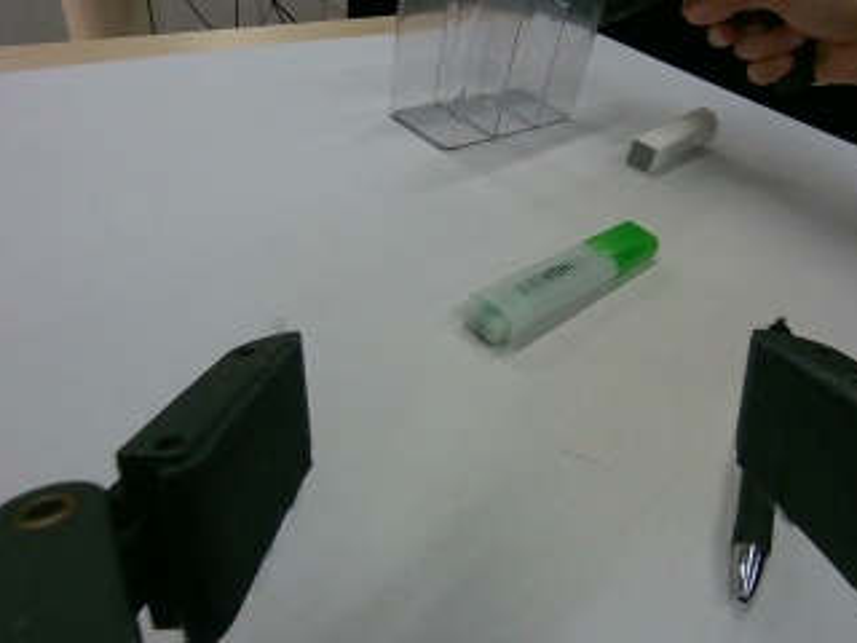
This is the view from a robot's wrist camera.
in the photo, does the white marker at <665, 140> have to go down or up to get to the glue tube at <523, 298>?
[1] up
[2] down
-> [2] down
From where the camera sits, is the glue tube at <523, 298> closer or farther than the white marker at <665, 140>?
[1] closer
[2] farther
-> [1] closer
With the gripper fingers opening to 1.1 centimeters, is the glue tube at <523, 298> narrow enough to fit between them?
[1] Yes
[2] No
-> [2] No
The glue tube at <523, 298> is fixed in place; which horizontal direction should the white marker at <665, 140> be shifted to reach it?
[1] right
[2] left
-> [2] left
